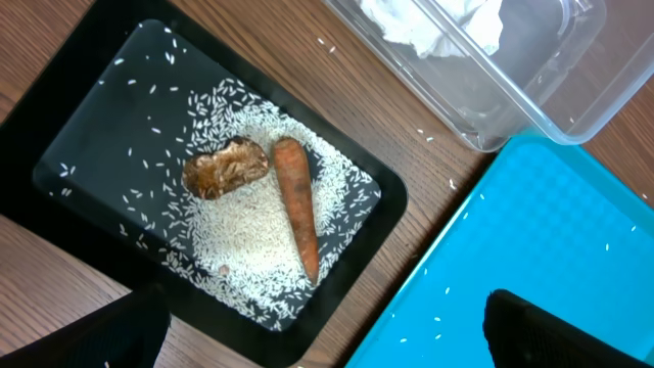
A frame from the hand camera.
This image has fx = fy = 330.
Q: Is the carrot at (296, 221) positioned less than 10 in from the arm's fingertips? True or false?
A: true
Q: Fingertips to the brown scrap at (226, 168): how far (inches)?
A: I estimate 7.4 in.
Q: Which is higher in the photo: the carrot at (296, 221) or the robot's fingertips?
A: The carrot at (296, 221) is higher in the photo.
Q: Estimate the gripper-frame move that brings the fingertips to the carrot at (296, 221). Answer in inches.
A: Move 1.0 in to the left, 2.9 in down and 6.2 in forward.
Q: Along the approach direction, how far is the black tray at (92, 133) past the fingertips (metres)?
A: It's 0.183 m.
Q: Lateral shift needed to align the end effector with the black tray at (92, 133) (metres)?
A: Maybe 0.188 m to the left.
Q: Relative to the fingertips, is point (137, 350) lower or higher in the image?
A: Point (137, 350) is lower in the image.
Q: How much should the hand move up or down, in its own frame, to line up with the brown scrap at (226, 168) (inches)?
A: Go 1.2 in down.
